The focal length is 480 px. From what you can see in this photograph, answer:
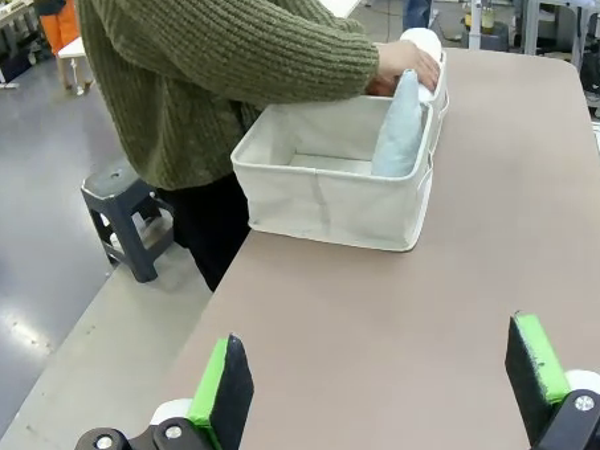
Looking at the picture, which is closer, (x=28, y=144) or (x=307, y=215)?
(x=307, y=215)

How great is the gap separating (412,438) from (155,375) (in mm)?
1225

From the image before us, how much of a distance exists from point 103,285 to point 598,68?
9.316ft

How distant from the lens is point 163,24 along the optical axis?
51.2 cm

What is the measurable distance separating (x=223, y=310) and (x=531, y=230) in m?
0.52

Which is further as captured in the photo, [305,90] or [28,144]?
[28,144]

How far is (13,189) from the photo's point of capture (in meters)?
2.35

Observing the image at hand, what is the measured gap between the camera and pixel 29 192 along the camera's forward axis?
2320 millimetres

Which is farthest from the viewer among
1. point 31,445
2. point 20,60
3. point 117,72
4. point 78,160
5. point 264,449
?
point 20,60

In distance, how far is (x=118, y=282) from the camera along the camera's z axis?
1.82 m

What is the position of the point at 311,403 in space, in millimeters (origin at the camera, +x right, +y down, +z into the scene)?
(13, 216, 556)

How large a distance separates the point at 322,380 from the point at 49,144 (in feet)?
8.77

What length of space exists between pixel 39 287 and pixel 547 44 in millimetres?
3246

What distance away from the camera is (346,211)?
692 mm

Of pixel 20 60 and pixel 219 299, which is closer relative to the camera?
pixel 219 299

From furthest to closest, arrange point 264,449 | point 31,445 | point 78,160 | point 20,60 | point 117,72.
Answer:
point 20,60 → point 78,160 → point 31,445 → point 117,72 → point 264,449

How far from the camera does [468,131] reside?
95.7 cm

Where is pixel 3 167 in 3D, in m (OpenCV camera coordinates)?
(-1.792, -0.329, 2.509)

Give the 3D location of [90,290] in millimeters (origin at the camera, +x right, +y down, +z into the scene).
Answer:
(-866, 275, 1853)

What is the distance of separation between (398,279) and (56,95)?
3382mm

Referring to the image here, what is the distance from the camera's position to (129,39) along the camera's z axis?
0.55 m

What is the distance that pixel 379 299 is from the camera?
66.3cm

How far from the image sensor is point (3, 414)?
141.5 centimetres
